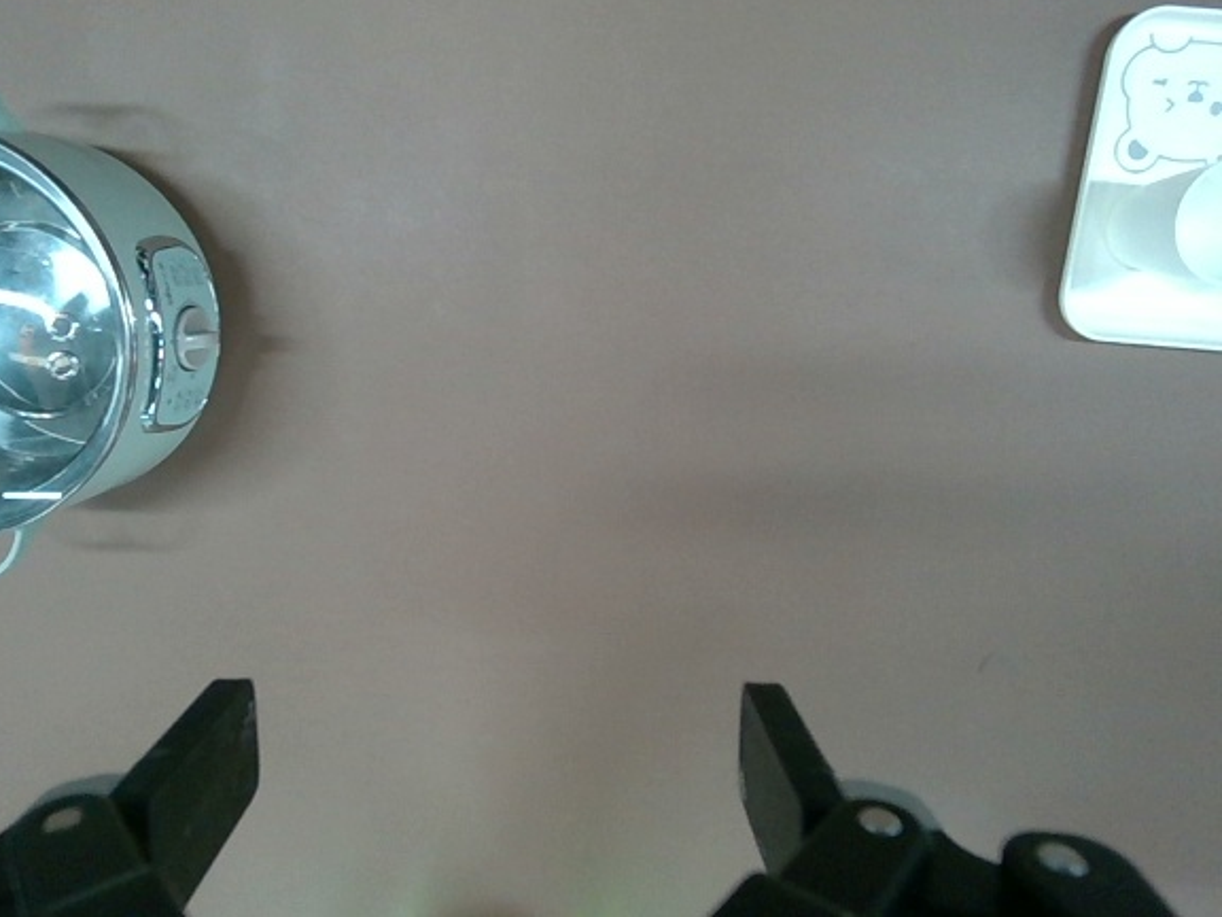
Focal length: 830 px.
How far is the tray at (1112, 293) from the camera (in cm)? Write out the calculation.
True size ≈ 22.1 cm
Edge pixels: (1140, 13), (1140, 344)
Apparent size = 344 - 13 = 331 px
Distance = focal length × true size / apparent size = 830 × 22.1 / 331 = 55.4 cm
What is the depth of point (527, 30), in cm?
55.7
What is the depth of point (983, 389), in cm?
59.6
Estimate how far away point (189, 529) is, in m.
0.63
